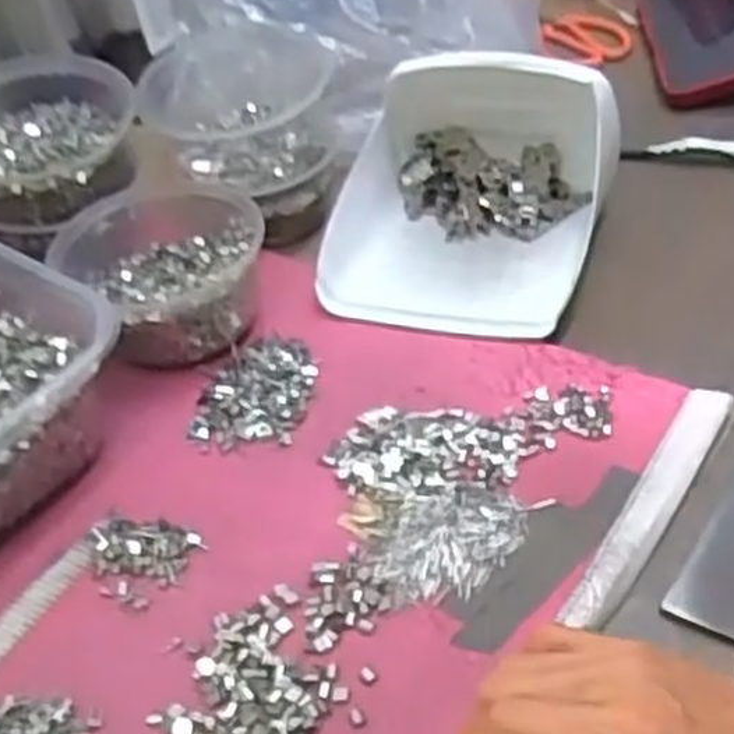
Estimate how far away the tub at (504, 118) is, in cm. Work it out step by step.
Endpoints: (338, 194), (609, 194)
Real size ≈ 15.9 cm
Size in the image = 609 − 338 = 271 px
Focal length ≈ 1030 px
Depth = focal length × real size / size in the image = 1030 × 15.9 / 271 = 60.4 cm
